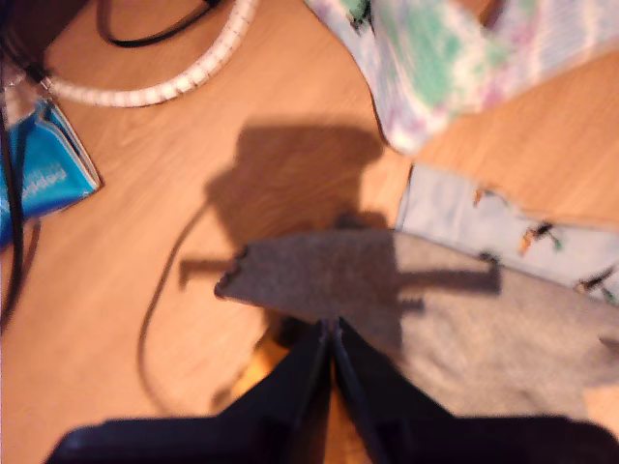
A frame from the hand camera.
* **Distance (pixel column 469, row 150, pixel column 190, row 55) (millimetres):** 203
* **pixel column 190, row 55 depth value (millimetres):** 312
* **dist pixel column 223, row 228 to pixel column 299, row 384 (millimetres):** 207
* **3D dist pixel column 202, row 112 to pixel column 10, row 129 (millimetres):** 126
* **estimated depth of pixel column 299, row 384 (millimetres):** 92
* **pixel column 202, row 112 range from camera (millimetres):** 304
